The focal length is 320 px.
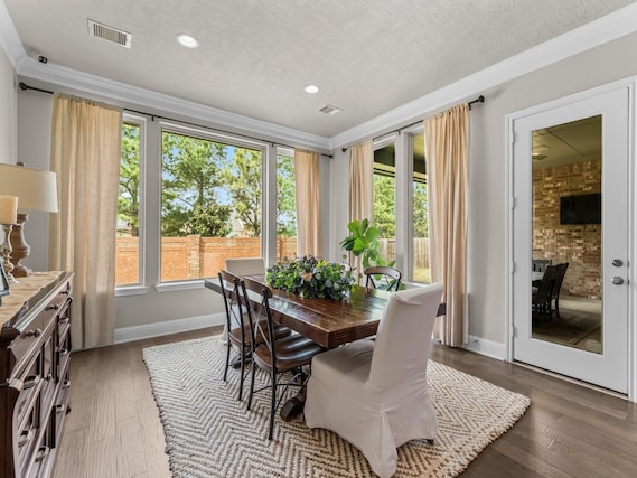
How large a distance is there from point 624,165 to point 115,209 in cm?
472

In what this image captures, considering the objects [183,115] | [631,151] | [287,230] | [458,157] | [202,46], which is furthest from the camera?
[287,230]

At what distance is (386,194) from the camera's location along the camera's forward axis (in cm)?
460

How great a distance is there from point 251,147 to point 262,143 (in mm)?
177

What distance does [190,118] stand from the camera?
4184 mm

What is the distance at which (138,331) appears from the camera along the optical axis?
12.6 feet

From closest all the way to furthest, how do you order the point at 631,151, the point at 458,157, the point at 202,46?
the point at 631,151, the point at 202,46, the point at 458,157

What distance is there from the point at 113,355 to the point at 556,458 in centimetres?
376

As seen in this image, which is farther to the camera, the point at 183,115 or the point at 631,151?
the point at 183,115

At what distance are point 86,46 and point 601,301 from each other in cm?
486

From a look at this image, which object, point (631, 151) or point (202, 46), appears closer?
point (631, 151)

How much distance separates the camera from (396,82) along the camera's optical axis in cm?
341

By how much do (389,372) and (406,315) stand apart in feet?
1.05

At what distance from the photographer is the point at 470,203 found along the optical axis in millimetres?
3356

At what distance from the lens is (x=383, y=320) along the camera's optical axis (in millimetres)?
1619

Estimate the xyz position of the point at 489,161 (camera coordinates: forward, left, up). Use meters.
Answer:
(3.19, -1.75, 0.79)

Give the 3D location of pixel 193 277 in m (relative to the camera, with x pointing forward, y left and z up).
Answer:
(4.33, 1.63, -0.50)

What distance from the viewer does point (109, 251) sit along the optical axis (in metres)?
3.61

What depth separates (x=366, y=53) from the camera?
2883 mm

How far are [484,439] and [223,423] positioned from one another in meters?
1.63

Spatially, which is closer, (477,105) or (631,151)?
(631,151)

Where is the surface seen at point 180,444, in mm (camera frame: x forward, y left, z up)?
(1921, 796, -1198)

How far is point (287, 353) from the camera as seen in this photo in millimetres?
2202
